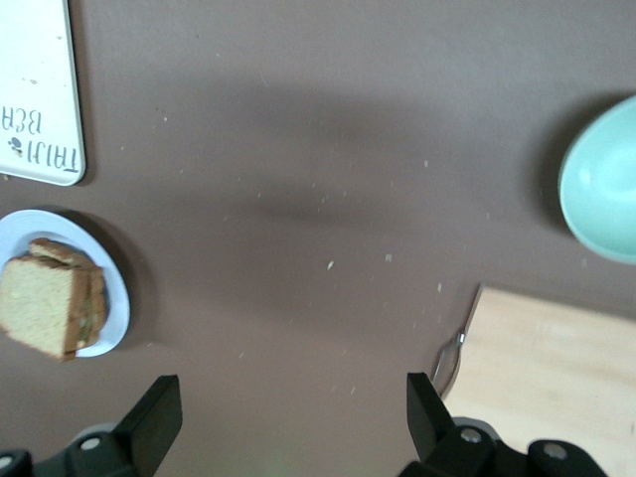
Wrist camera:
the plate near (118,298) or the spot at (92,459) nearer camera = The spot at (92,459)
